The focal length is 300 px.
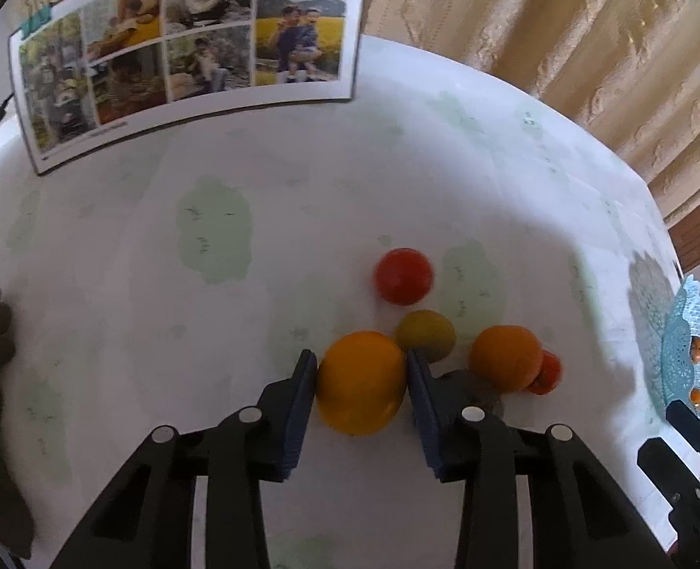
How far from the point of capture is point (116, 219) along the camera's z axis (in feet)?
0.472

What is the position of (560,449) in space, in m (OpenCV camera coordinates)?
(0.055, 0.044, 0.056)

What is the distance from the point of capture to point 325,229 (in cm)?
16.7

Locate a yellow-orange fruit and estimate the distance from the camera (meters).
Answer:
(360, 383), 0.110 meters

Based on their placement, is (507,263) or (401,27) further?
(401,27)

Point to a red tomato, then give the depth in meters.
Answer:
(404, 275), 0.143 meters

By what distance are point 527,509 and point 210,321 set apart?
21.1 centimetres

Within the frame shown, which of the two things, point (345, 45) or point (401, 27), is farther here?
point (401, 27)

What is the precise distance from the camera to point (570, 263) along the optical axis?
0.199m

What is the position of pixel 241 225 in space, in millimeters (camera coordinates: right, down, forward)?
(-61, -32, 158)

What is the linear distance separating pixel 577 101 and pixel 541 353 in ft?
2.085

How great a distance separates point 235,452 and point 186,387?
2.97 inches

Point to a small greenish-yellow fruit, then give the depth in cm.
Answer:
[426,334], 13.4 cm

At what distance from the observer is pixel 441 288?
6.56 inches

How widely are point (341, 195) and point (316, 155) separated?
3.8 centimetres

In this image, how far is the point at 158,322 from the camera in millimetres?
129

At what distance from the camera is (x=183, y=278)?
14.1cm

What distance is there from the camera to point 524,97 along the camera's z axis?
0.271 metres

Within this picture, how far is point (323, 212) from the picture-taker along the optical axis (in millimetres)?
172
